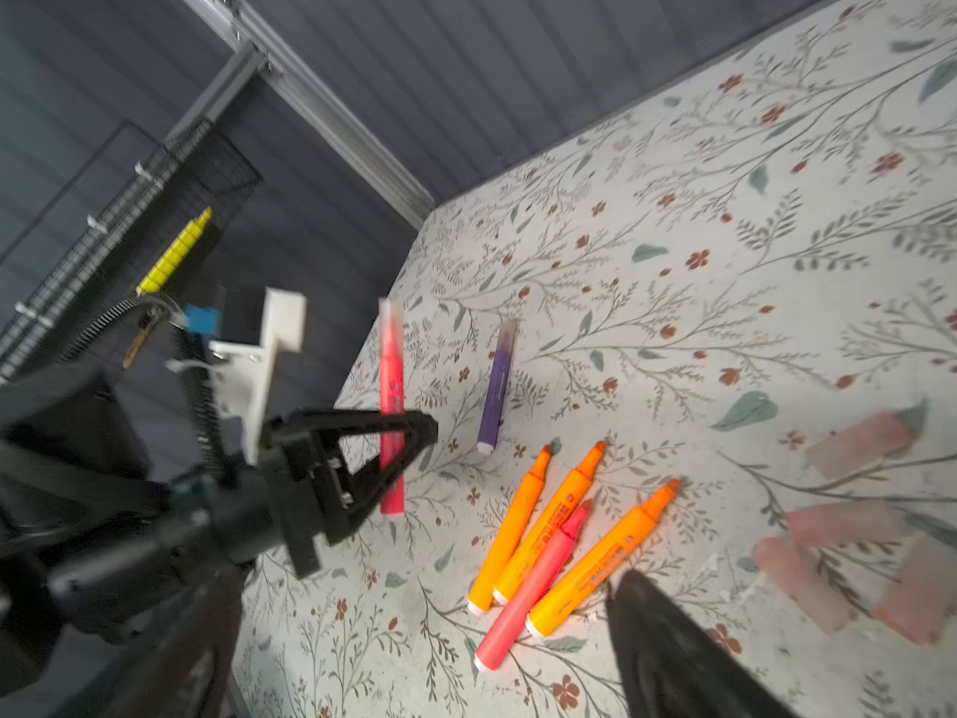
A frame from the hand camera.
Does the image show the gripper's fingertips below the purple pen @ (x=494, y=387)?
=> yes
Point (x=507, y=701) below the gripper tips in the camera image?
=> yes
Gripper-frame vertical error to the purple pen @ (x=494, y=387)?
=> down 12.1 centimeters
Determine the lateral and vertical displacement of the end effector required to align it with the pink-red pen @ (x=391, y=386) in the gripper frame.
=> left 2.5 centimeters, down 4.9 centimeters
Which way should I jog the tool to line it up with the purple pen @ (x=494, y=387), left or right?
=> right
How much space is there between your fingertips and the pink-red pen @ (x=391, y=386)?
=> approximately 17.5 centimeters
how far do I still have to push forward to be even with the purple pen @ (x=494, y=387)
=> approximately 28.3 centimeters
